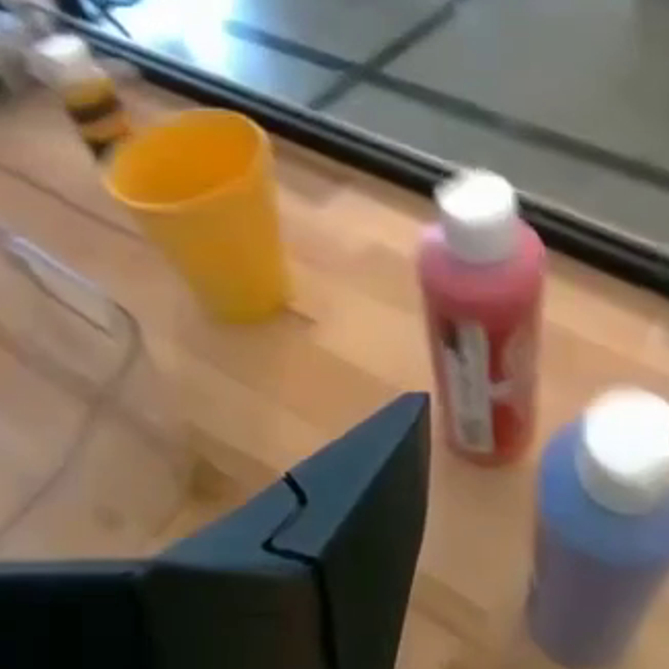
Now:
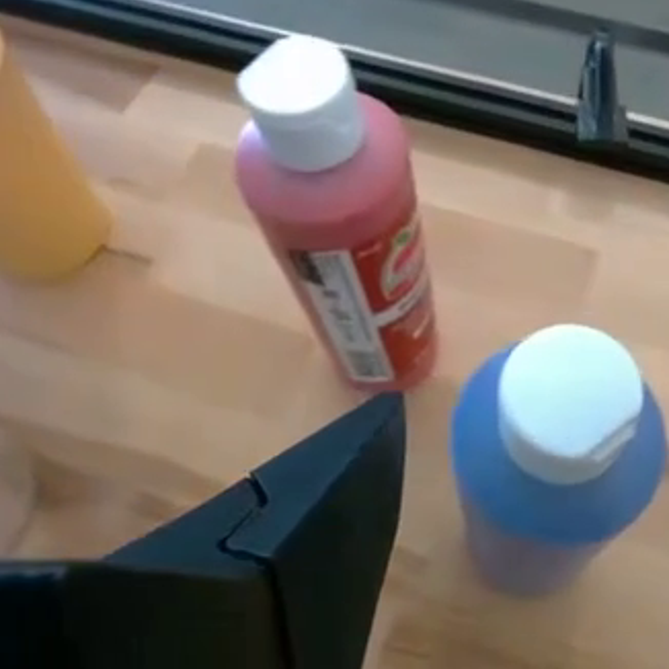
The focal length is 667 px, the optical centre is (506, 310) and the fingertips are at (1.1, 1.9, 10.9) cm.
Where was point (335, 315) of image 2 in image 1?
[460, 380]
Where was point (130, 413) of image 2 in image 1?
[274, 438]
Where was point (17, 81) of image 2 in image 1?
[267, 174]
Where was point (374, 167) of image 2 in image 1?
[519, 270]
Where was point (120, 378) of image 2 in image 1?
[272, 408]
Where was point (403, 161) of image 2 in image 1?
[539, 272]
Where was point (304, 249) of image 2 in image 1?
[454, 320]
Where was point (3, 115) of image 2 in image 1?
[250, 197]
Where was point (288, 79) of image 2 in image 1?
[471, 194]
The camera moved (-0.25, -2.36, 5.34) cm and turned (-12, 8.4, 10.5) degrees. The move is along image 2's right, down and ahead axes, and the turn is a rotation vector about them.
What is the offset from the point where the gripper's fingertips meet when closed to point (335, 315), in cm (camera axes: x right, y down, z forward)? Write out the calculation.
Match in image 1: (460, 380)
Lens distortion: small
Without the rotation = (460, 380) rotated by (12, -8.4, -10.5) degrees = (361, 257)
Parallax in y = 257 - 315 = -58 px
Pixels from centre = 257 - 310 = -53 px
Depth = (focal length × move down - pixels from centre × move ahead) / parallax = (667 × (-2.36) - (-53) × 5.34) / (-58) = (-1574.12 - (-283.02)) / (-58) = -1291.1 / (-58) = 22.3 cm
Right of the camera = (x - centre x) × depth / focal length = (335 - 506) × 22.3 / 667 = -5.7 cm
Down from the camera = (y - centre y) × depth / focal length = (315 - 310) × 22.3 / 667 = 0.2 cm
Offset = (right, down, depth) - fingertips = (-5.7, 0.2, 22.3) - (1.1, 1.9, 10.9) = (-6.8, -1.7, 11.4) cm
Would closing now pinch that exact spot? no
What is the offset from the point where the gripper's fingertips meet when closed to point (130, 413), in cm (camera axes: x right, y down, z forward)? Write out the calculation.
Match in image 1: (274, 438)
Lens distortion: small
Without the rotation = (274, 438) rotated by (12, -8.4, -10.5) degrees = (182, 351)
Parallax in y = 351 - 413 = -62 px
Pixels from centre = 351 - 310 = 41 px
Depth = (focal length × move down - pixels from centre × move ahead) / parallax = (667 × (-2.36) - 41 × 5.34) / (-62) = (-1574.12 - 218.94) / (-62) = -1793.06 / (-62) = 28.9 cm
Right of the camera ≈ -16.5 cm
Down from the camera ≈ 4.5 cm
Offset = (right, down, depth) - fingertips = (-16.5, 4.5, 28.9) - (1.1, 1.9, 10.9) = (-17.6, 2.6, 18.0) cm
Would closing now pinch that exact spot? no
